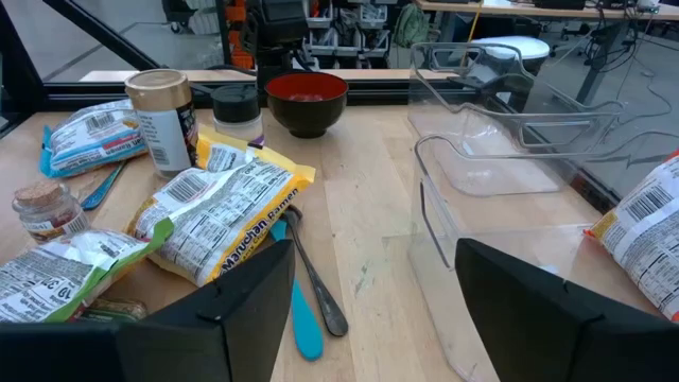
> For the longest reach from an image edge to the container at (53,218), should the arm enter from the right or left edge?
right
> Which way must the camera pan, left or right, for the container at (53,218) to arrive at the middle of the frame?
left
